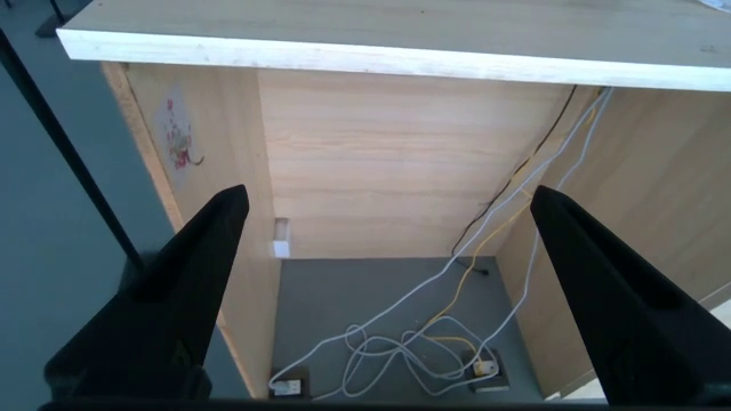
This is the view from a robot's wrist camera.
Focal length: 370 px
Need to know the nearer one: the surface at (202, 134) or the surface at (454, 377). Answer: The surface at (202, 134)
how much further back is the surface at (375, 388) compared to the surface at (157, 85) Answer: About 74.3 centimetres
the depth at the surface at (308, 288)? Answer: About 114.4 centimetres
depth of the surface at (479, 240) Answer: About 121.0 centimetres
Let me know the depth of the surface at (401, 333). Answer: About 109.4 centimetres
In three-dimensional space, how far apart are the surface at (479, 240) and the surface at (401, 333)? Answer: About 38.1 centimetres
